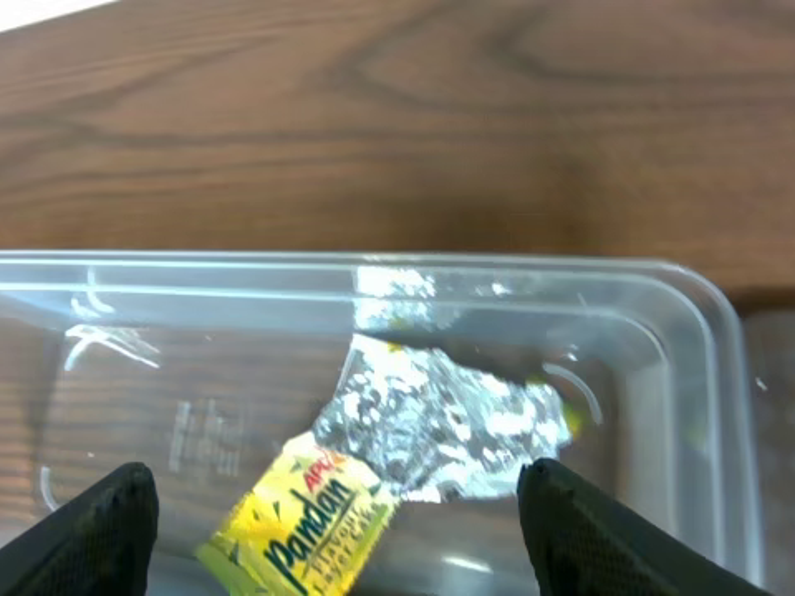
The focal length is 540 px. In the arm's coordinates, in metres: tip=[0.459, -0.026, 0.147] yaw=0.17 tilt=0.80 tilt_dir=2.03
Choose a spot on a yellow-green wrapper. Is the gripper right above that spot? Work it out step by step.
Yellow-green wrapper: pixel (300, 522)
Spot straight below the gripper: (428, 475)
Offset right in the picture ≈ -0.048 m
Offset up in the picture ≈ -0.017 m
Picture right, in the arm's axes = (cos(yaw), sin(yaw)) = (cos(0.17), sin(0.17)) = (0.986, 0.169)
Picture up, in the arm's axes = (-sin(yaw), cos(yaw)) = (-0.169, 0.986)
Move = offset right × picture right + offset up × picture up = -0.048 × (0.986, 0.169) + (-0.017) × (-0.169, 0.986) = (-0.044, -0.025) m
Target = tip + move = (0.459, -0.026) + (-0.044, -0.025) = (0.415, -0.051) m
Distance to move = √((-0.044)² + (-0.025)²) = 0.051 m
Lined up (within 0.02 m)? 0.051 ≥ 0.02, so no
